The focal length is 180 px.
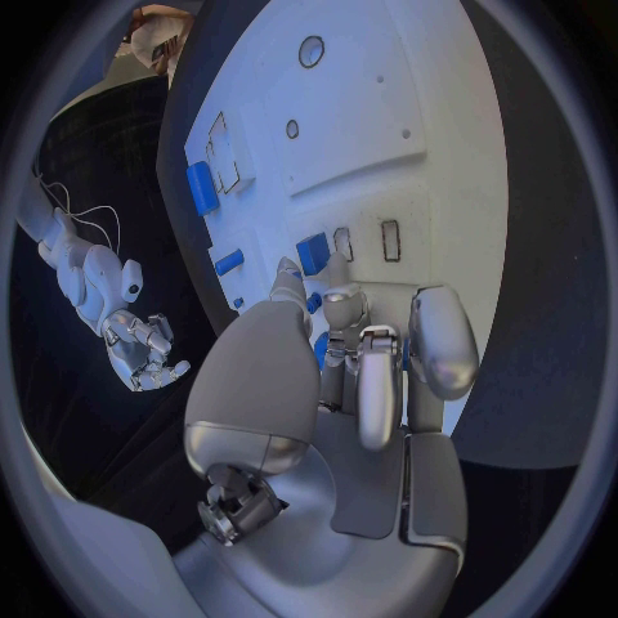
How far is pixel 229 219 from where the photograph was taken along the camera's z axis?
0.211 m

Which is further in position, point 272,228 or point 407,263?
point 272,228

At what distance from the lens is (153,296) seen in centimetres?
56.1

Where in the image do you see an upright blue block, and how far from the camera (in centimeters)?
(313, 251), 12.8 centimeters

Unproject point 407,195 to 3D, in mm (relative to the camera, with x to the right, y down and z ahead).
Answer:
(58, -56, 91)

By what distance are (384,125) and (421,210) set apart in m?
0.047

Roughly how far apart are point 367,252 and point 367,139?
0.063 meters

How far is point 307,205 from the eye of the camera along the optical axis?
0.140 meters

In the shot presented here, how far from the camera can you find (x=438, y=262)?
99 mm

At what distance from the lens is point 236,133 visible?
136mm

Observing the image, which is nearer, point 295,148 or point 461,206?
point 461,206

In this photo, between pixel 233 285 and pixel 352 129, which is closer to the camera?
pixel 352 129

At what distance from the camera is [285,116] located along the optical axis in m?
0.108

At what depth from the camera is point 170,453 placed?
57.1 centimetres

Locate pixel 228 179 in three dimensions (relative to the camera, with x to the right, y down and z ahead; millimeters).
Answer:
(-89, -111, 156)

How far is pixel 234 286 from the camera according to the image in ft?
0.846

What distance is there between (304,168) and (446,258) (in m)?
0.114

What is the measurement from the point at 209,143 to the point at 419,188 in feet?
0.750
